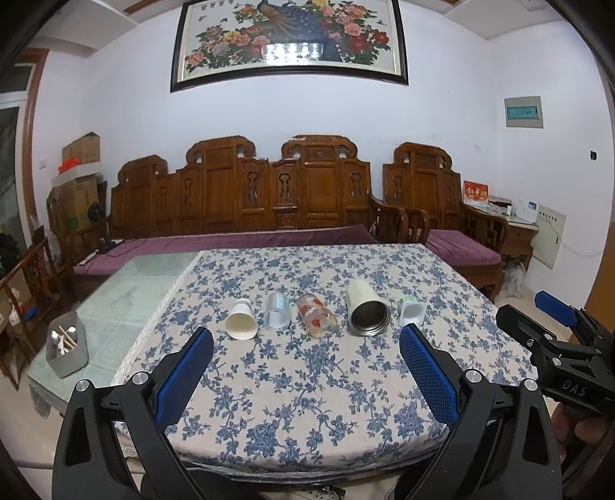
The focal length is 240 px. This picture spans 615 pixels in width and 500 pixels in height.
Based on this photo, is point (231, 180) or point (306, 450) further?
point (231, 180)

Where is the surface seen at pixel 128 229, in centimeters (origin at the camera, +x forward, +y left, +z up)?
(150.6, 145.1, 25.7)

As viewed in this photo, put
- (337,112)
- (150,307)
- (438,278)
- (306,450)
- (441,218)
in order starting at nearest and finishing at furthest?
1. (306,450)
2. (150,307)
3. (438,278)
4. (337,112)
5. (441,218)

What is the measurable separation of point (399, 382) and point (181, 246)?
4.518 ft

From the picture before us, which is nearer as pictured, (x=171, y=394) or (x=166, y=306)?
(x=171, y=394)

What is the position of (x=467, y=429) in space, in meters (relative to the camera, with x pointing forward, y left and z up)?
(0.043, -0.046, -0.048)

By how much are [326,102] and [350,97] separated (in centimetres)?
18.6

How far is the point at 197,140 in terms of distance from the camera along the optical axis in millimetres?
1429

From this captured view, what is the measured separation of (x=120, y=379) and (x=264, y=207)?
1371 millimetres

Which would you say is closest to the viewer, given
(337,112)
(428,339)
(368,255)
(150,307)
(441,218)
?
(428,339)

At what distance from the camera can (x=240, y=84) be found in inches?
50.73

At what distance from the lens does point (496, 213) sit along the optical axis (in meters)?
1.338

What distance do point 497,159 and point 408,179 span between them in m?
1.078

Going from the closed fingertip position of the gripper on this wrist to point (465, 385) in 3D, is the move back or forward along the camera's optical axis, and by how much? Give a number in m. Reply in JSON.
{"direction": "back", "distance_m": 0.069}

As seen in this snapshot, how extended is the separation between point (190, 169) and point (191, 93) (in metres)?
0.615

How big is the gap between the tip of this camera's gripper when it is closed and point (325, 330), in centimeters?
39.8

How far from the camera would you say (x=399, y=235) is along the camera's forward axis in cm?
108.8

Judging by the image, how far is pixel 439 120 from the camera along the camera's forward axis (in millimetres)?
1417

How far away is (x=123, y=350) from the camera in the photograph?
0.404m

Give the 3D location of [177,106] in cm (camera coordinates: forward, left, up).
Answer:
(130.1, 98.5, 117.0)

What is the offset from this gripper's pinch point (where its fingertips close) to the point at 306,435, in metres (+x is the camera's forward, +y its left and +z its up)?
(0.150, 0.000, -0.224)

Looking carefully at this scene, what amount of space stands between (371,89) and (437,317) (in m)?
1.623

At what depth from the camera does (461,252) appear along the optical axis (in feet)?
3.683

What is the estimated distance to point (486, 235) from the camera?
1.286 m

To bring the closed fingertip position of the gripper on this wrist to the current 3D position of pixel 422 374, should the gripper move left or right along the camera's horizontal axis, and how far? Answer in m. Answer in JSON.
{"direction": "right", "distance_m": 0.050}

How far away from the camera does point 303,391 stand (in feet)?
1.176

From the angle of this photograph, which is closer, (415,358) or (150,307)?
(415,358)
